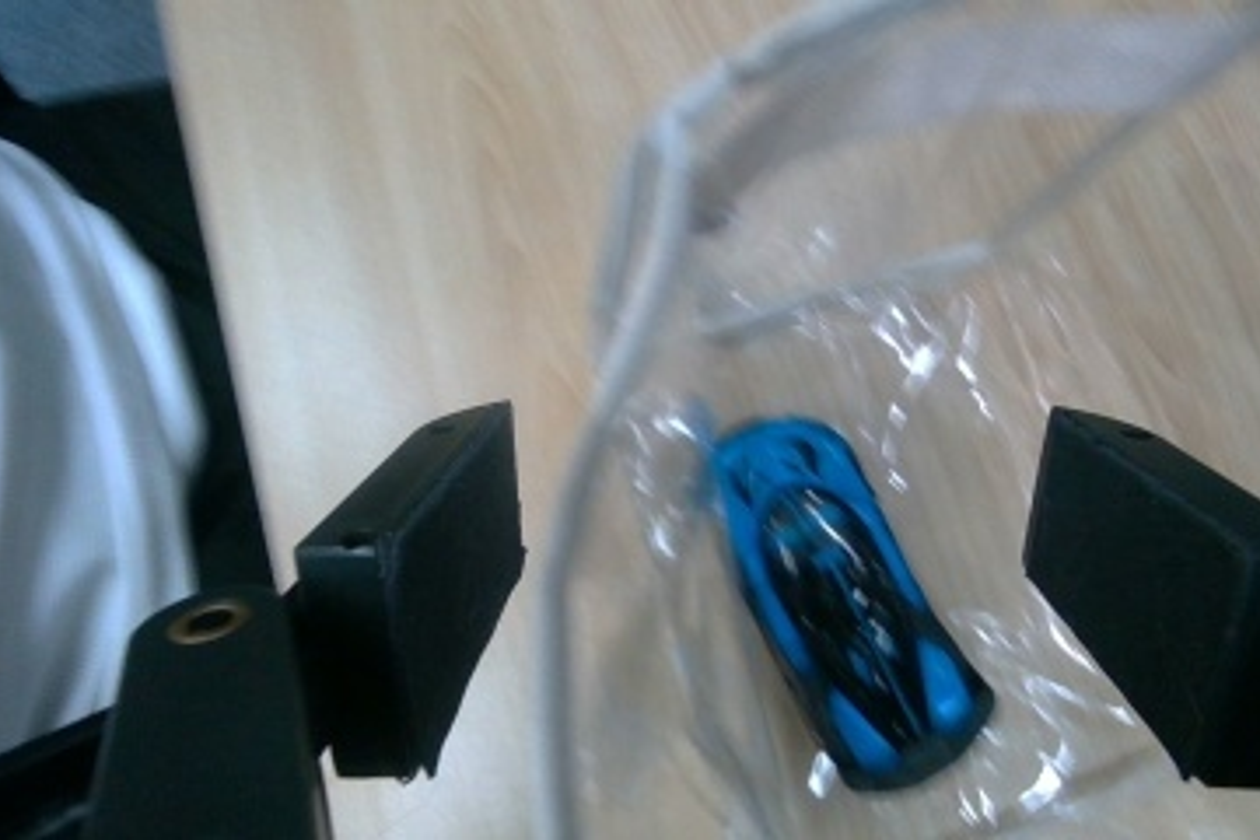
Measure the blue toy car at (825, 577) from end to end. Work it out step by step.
Actual size: about 14.8 cm
Edges: (739, 428), (935, 768)
Size in pixels = sqrt((935 - 739)^2 + (768 - 428)^2) = 392 px
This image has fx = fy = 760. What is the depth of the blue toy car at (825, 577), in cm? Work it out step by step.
Depth = focal length * actual size / size in pixels = 760 * 14.8 / 392 = 28.7 cm
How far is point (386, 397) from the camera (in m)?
0.322
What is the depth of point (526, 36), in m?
0.365
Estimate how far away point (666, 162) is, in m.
0.359
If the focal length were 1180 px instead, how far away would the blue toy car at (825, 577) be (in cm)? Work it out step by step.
Depth = focal length * actual size / size in pixels = 1180 * 14.8 / 392 = 44.6 cm
